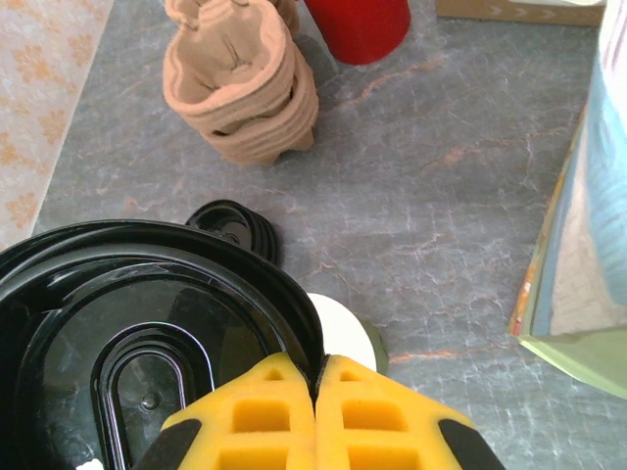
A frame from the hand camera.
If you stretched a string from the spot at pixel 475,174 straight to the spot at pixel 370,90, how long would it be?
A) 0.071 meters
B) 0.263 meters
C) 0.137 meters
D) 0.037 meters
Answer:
C
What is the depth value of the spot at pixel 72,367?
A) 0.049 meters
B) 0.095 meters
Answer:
B
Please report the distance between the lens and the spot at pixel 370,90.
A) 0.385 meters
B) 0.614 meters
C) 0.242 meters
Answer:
A
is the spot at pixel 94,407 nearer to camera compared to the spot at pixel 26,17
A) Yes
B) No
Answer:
A
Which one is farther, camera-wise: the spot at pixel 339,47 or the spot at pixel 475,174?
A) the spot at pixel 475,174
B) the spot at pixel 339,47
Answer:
B
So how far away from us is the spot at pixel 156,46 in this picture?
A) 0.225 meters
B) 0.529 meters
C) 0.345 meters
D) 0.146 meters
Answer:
B
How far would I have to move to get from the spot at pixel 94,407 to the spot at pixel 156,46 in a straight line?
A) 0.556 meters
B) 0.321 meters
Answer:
A
